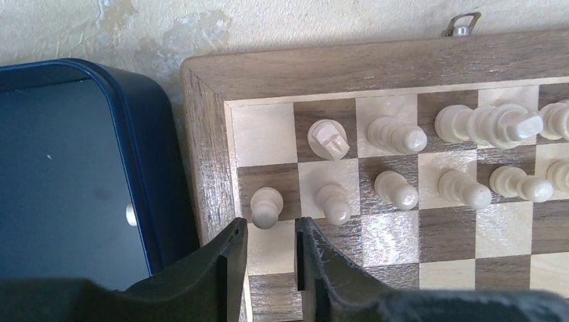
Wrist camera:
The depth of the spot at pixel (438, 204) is 17 centimetres.
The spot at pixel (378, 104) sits 16 centimetres from the camera.
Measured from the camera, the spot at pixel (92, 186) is 19 centimetres away.
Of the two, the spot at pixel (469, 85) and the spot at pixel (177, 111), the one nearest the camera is the spot at pixel (469, 85).
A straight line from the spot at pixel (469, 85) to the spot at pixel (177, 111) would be 15 centimetres long.
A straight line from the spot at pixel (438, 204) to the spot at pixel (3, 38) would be 25 centimetres long.
